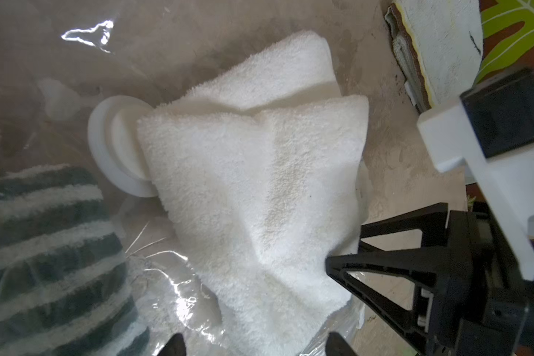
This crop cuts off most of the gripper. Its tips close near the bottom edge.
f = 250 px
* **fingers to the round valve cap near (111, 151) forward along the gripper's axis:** 6.3 centimetres.
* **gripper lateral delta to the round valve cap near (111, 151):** Left: 7.6 centimetres.
